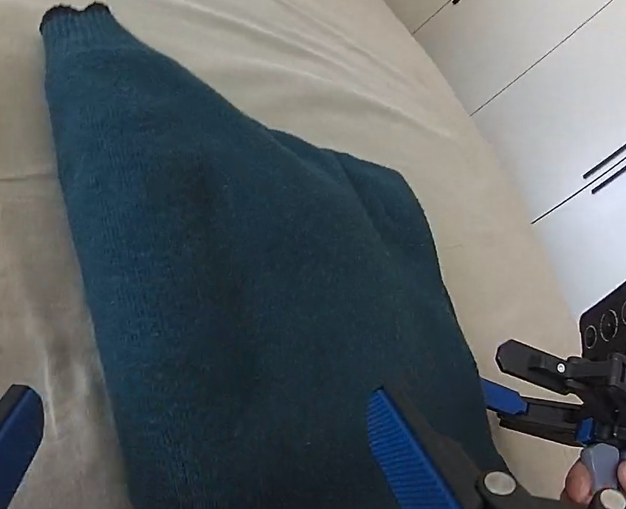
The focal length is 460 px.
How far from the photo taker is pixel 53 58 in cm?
17.2

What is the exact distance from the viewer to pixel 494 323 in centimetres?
44.7

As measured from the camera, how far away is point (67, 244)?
0.511ft

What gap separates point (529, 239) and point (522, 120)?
1053mm

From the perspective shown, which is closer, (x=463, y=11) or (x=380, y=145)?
(x=380, y=145)

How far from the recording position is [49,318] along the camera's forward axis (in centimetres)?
13.7

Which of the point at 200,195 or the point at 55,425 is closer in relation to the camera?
the point at 55,425

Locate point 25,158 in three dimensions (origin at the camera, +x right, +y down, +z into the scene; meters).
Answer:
(-0.116, -0.041, 0.157)

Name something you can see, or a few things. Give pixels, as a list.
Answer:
- dark teal sweater [240,306]

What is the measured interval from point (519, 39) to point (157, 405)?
6.448 feet

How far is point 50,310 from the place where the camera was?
13.9 cm

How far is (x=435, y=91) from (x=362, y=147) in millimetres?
527

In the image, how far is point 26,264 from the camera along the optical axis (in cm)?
13.9

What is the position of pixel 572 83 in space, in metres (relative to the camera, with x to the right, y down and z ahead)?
(1.040, -0.632, 1.457)

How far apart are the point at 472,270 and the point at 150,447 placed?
412mm

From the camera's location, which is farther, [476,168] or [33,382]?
[476,168]

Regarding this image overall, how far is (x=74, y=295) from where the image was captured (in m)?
0.149

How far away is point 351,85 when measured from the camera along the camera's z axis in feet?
1.576
